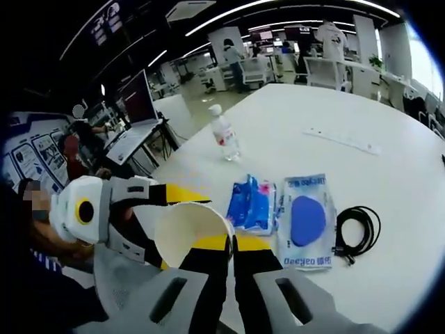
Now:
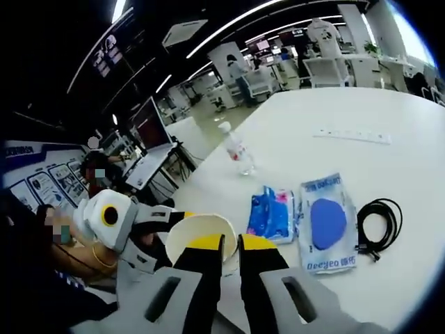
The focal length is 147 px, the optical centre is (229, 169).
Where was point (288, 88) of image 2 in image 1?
[283, 80]
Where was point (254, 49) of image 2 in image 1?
[256, 37]
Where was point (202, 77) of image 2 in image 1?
[197, 57]
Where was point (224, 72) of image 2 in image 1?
[219, 54]
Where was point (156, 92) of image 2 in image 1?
[149, 65]
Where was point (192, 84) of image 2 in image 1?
[186, 62]
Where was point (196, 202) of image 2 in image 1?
[176, 182]
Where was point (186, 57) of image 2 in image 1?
[185, 35]
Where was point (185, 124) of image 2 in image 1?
[173, 101]
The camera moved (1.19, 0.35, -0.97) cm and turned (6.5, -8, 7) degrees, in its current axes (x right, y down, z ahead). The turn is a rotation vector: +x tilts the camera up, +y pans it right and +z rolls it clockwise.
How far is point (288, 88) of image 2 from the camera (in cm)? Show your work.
Same point in image 1: (283, 80)
Lens distortion: too large to triangulate
Depth by eye: about 296.4 cm
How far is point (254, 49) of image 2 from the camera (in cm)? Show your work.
Same point in image 1: (256, 37)
Lens distortion: too large to triangulate
Depth by eye: about 254.9 cm
